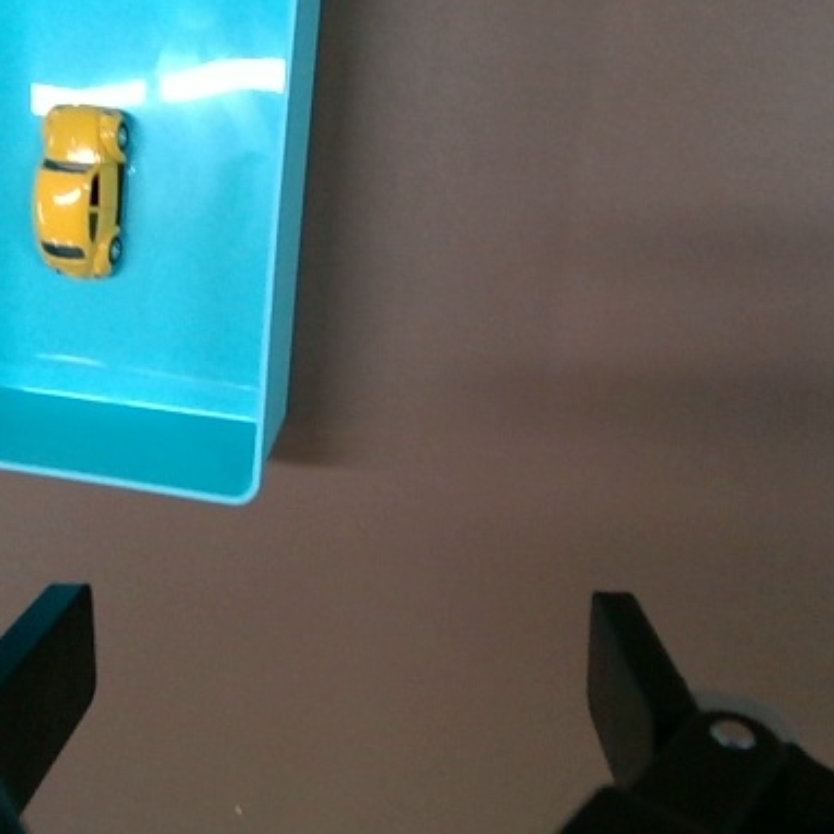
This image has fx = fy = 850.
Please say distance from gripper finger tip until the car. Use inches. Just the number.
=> 15.5
